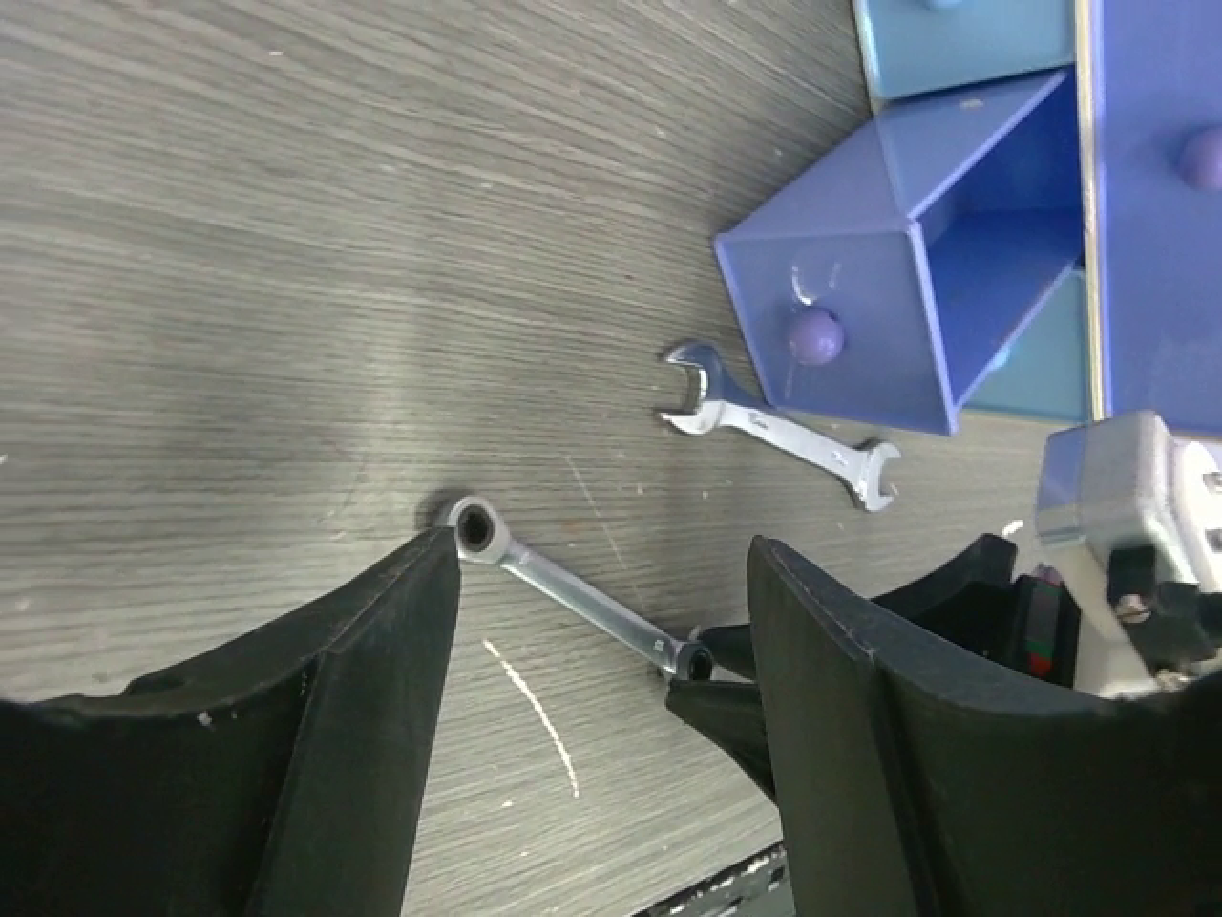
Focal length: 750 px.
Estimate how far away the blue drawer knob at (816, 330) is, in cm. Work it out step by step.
Real size ≈ 1.9 cm
Edge pixels: (816, 308), (816, 365)
Size in the image = 365 − 308 = 57 px
Depth = focal length × real size / size in the image = 750 × 1.9 / 57 = 25.0 cm
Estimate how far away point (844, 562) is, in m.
0.360
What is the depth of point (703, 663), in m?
0.285
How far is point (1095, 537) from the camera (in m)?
0.156
